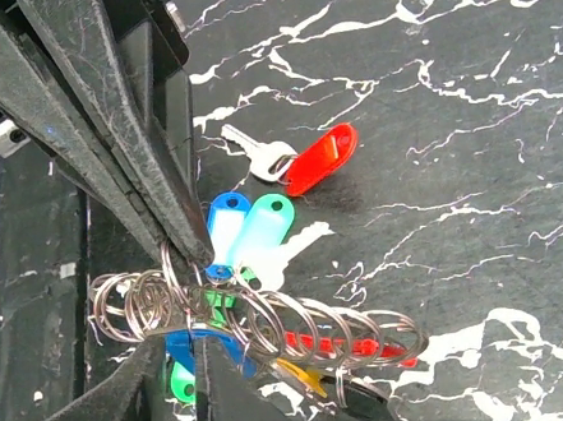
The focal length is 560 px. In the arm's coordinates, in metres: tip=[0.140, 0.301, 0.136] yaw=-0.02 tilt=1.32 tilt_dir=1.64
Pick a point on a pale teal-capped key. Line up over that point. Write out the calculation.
Pale teal-capped key: at (267, 223)
Where the gripper would land: (178, 347)
Gap right in the picture ≈ 0.003 m
Gap up in the picture ≈ 0.100 m
Picture right, in the arm's axes = (cos(yaw), sin(yaw)) = (cos(-0.02), sin(-0.02)) = (1.000, -0.020)
Picture up, in the arm's axes = (-sin(yaw), cos(yaw)) = (0.020, 1.000)
Move = gap right × picture right + gap up × picture up = 0.003 × (1.000, -0.020) + 0.100 × (0.020, 1.000) = (0.005, 0.100) m
Target = tip + move = (0.140, 0.301) + (0.005, 0.100) = (0.145, 0.401) m
Distance to move = √(0.005² + 0.100²) = 0.100 m
Lined up before moving (within 0.02 m)? 0.100 ≥ 0.02, so no
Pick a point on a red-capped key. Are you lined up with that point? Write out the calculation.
Red-capped key: at (323, 157)
Where the gripper would land: (178, 347)
Gap right in the picture ≈ 0.038 m
Gap up in the picture ≈ 0.122 m
Picture right, in the arm's axes = (cos(yaw), sin(yaw)) = (cos(-0.02), sin(-0.02)) = (1.000, -0.020)
Picture up, in the arm's axes = (-sin(yaw), cos(yaw)) = (0.020, 1.000)
Move = gap right × picture right + gap up × picture up = 0.038 × (1.000, -0.020) + 0.122 × (0.020, 1.000) = (0.040, 0.121) m
Target = tip + move = (0.140, 0.301) + (0.040, 0.121) = (0.180, 0.422) m
Distance to move = √(0.040² + 0.121²) = 0.127 m
Lined up (within 0.02 m)? 0.127 ≥ 0.02, so no
